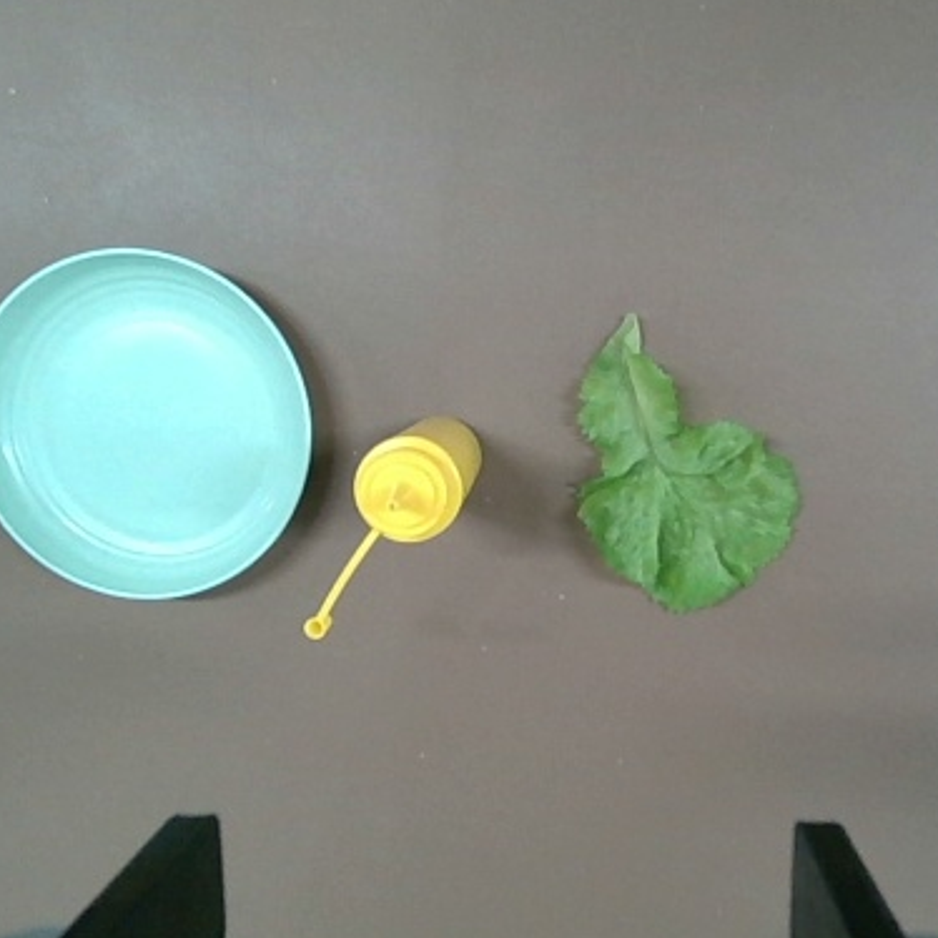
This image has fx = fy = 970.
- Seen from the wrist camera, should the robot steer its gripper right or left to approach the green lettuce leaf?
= right
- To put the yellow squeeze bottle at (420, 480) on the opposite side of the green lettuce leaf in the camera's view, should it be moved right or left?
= right
